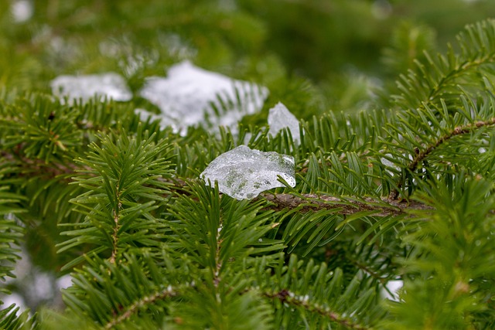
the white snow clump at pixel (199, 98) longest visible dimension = 75 millimetres.
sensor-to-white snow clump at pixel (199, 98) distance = 391 millimetres.
